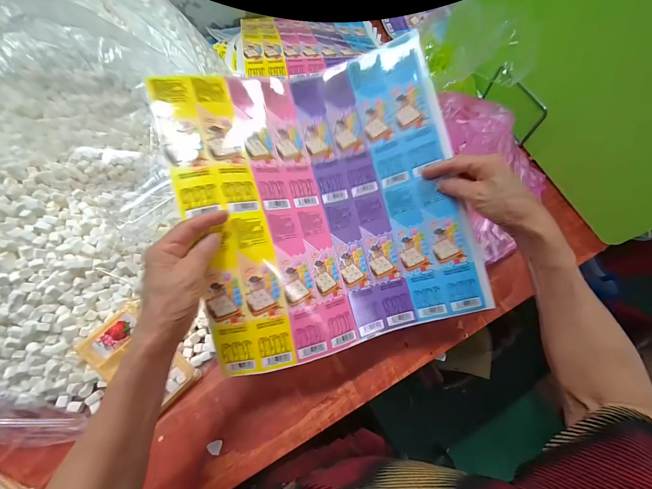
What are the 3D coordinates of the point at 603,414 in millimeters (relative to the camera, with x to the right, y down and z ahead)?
(241, 148, 242)

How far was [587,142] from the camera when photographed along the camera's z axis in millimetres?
591

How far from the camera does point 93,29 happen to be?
368 mm

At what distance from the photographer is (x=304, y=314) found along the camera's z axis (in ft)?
1.019

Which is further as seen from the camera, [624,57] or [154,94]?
[624,57]

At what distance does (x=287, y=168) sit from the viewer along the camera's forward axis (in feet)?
1.116

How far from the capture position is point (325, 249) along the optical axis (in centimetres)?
34.3

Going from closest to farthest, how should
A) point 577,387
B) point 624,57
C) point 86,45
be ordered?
point 577,387, point 86,45, point 624,57

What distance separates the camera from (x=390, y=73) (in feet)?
1.156

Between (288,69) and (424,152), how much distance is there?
390mm

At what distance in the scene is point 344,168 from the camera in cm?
36.0

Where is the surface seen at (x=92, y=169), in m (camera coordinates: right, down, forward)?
(-0.367, -0.118, 0.437)

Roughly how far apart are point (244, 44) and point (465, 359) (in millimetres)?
966

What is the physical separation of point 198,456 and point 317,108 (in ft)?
1.541

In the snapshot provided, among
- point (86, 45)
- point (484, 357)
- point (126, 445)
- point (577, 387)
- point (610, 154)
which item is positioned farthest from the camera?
point (484, 357)

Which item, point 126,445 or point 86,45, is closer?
point 126,445

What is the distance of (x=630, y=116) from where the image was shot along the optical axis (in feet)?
1.676

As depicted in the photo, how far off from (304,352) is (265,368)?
0.148ft

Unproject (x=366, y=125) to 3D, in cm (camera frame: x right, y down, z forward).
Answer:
(5.3, -15.5, 36.1)

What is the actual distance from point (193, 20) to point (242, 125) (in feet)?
2.026

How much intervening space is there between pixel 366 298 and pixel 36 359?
16.62 inches

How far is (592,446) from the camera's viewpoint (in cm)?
21.9
